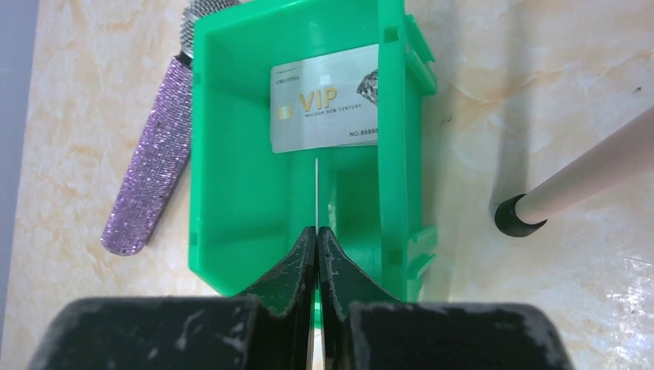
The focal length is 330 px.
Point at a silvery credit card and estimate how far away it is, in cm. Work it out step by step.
Pixel: (323, 86)
Endpoints: (321, 56), (328, 145)
Size in the image = sqrt((328 - 321)^2 + (145 - 56)^2) = 89 px
Physical size: about 5.6 cm
Distance = focal length * physical size / size in the image = 330 * 5.6 / 89 = 20.8 cm
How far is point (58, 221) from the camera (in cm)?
40.4
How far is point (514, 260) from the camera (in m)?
0.179
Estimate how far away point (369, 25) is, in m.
0.170
